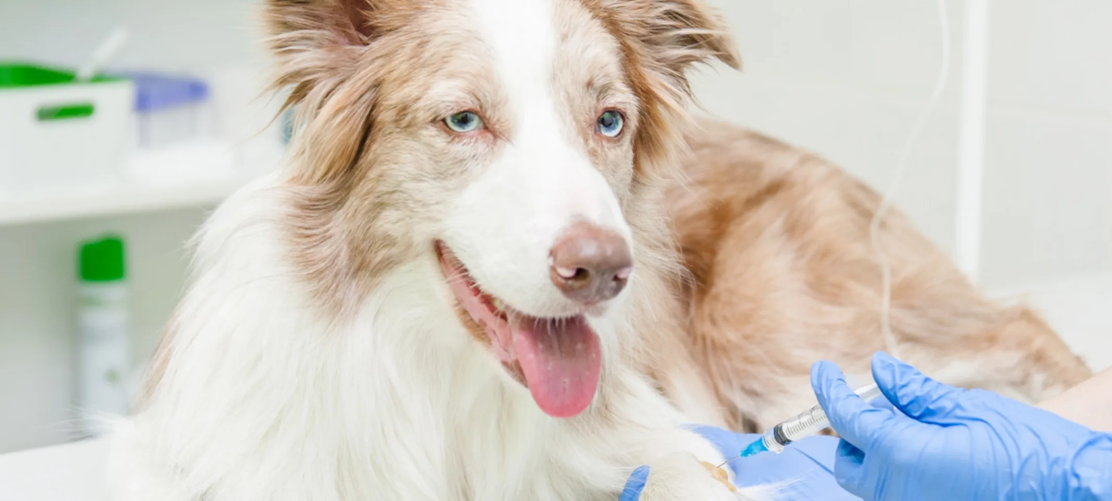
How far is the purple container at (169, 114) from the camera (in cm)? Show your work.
Endpoints: (134, 109), (213, 109)
Physical size ~ 18.0 cm
Size in the image = 213 - 134 = 79 px
Focal length ~ 1090 px
Depth = focal length * physical size / size in the image = 1090 * 18.0 / 79 = 248.4 cm
